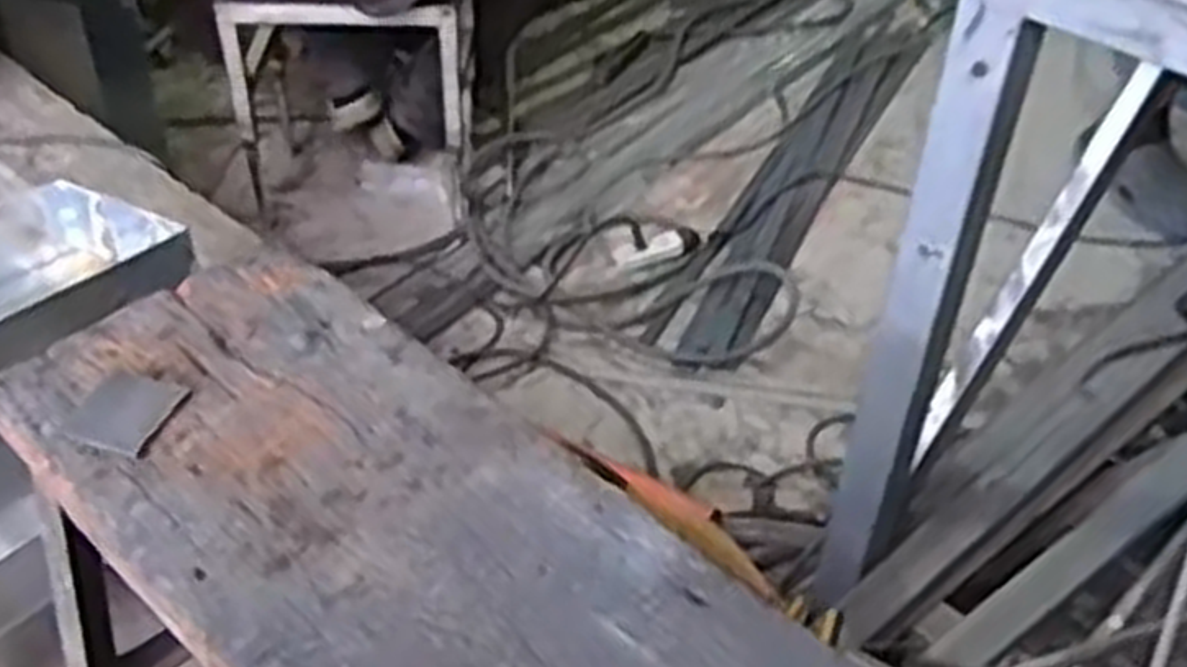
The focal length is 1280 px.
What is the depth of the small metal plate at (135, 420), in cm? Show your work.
Edges: (63, 430), (191, 390)
True size ≈ 8.5 cm
Size in the image = √((191 − 63)² + (430 − 390)²) = 134 px
Depth = focal length × true size ÷ size in the image = 1280 × 8.5 ÷ 134 = 81.2 cm
